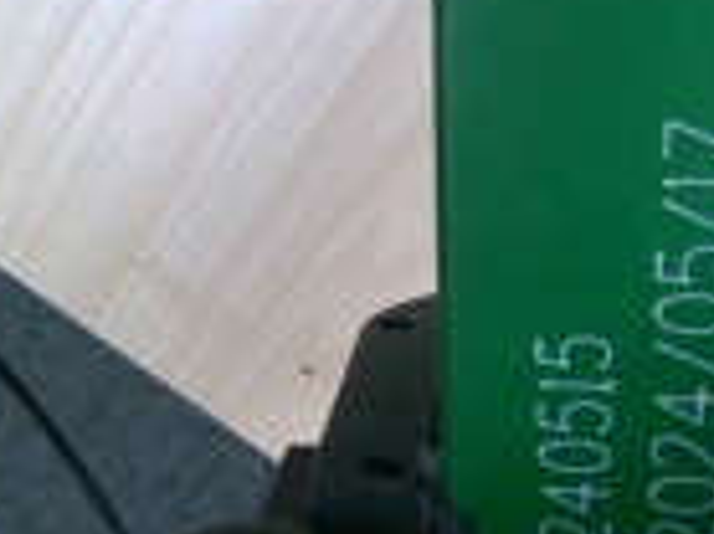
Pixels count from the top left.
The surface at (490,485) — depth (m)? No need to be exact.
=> 0.08 metres
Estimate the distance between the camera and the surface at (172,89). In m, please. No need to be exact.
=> 0.36 metres
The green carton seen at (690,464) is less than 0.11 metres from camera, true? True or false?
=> true
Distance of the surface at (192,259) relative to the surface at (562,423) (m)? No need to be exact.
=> 0.31 metres
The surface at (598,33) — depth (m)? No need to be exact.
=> 0.07 metres
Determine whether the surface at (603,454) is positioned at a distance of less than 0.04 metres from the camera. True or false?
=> false
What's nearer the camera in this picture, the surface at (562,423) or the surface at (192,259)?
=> the surface at (562,423)
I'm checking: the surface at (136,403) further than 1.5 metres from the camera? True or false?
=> false
